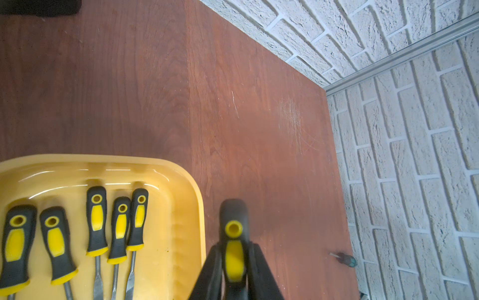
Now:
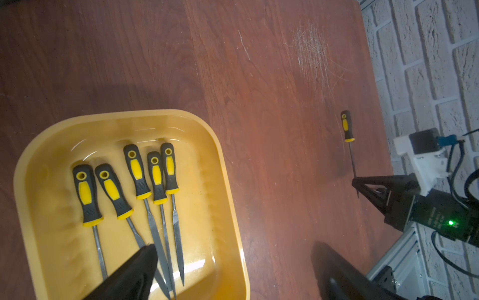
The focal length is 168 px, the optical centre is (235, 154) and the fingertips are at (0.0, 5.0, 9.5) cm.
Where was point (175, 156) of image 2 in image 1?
[148, 205]
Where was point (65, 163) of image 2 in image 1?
[0, 202]
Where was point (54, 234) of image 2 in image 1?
out of view
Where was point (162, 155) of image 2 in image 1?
[133, 203]
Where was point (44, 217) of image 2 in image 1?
out of view
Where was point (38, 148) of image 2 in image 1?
out of view
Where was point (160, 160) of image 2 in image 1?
[129, 208]
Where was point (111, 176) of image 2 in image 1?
[61, 224]
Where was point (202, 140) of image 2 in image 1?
[182, 192]
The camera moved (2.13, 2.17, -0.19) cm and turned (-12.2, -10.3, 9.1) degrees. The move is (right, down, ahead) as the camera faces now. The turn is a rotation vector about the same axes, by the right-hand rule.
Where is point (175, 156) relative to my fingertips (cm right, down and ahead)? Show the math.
In image 1: (148, 205)
Lens distortion: small, but non-square pixels can throw off triangulation
Depth by eye: about 23.7 cm
Right of the camera = (x - centre x) * depth / focal length = (175 - 235) * 23.7 / 168 = -8.5 cm
Down from the camera = (y - centre y) * depth / focal length = (156 - 154) * 23.7 / 168 = 0.3 cm
From the fingertips = (right, down, depth) - fingertips = (-8.5, 0.3, 23.7) - (0.0, 5.0, 9.5) = (-8.5, -4.7, 14.2) cm
Between the fingers? no
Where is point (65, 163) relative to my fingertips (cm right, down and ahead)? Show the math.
In image 1: (0, 202)
Lens distortion: small, but non-square pixels can throw off triangulation
Depth by eye: about 17.2 cm
Right of the camera: about -17.5 cm
Down from the camera: about 0.8 cm
From the fingertips = (right, down, depth) - fingertips = (-17.5, 0.8, 17.2) - (0.0, 5.0, 9.5) = (-17.5, -4.2, 7.7) cm
Between the fingers? no
